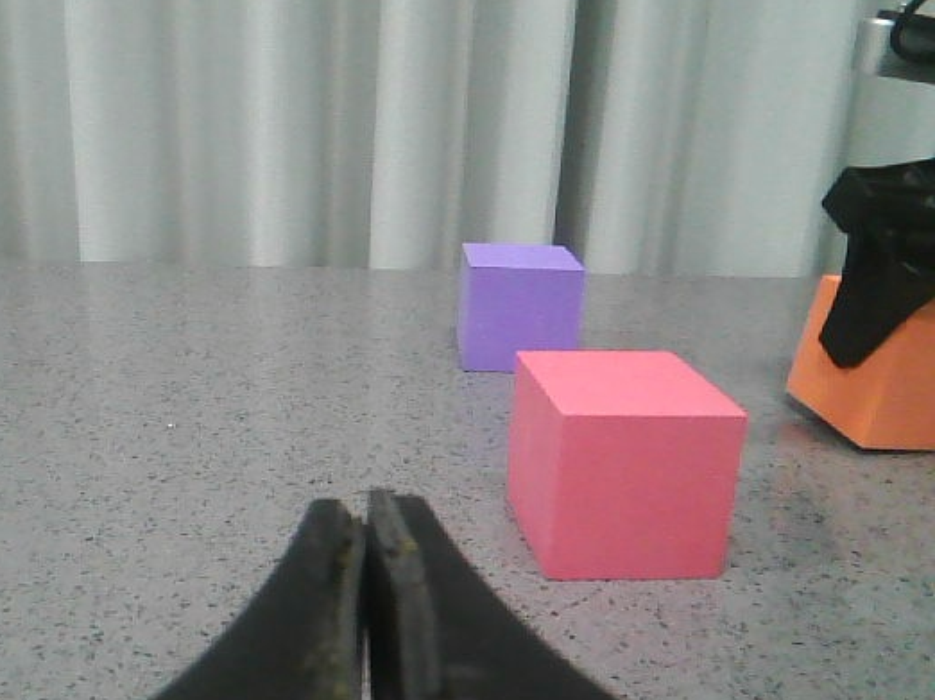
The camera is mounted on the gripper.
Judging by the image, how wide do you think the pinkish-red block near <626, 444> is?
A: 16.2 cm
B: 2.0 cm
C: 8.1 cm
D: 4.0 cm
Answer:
C
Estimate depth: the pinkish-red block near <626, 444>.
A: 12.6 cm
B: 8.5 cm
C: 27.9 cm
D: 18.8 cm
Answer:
C
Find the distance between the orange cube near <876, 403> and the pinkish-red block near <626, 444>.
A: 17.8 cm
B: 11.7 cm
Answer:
A
